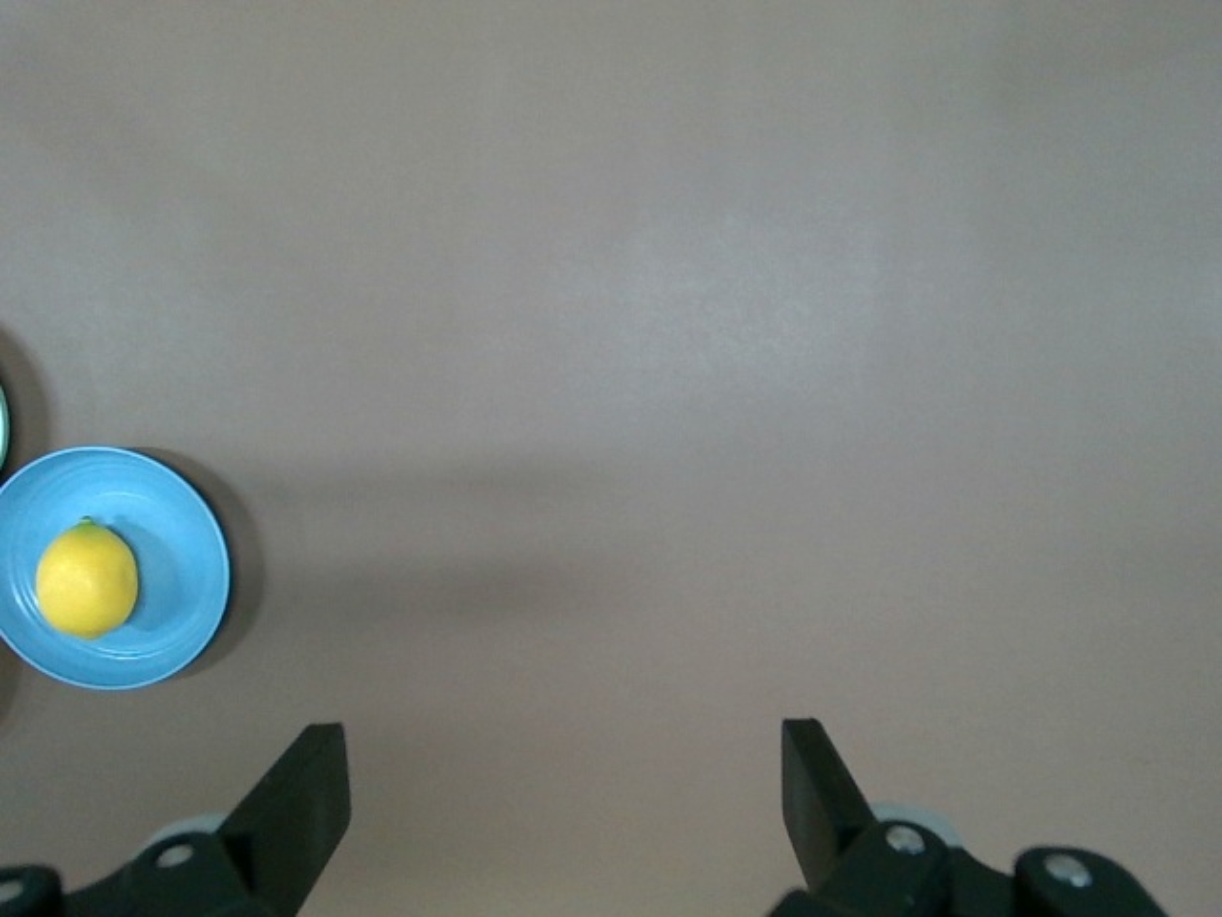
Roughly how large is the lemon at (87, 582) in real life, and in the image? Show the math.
Actual size ≈ 7.6 cm
Endpoints: (50, 545), (125, 620)
Size in the image = sqrt((125 - 50)^2 + (620 - 545)^2) = 106 px
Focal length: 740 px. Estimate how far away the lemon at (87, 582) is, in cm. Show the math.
Depth = focal length * actual size / size in the image = 740 * 7.6 / 106 = 53.1 cm
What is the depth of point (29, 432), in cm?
59.1
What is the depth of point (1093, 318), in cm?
59.2
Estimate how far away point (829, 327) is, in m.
0.591
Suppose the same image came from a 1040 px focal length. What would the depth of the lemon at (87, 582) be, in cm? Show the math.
Depth = focal length * actual size / size in the image = 1040 * 7.6 / 106 = 74.6 cm
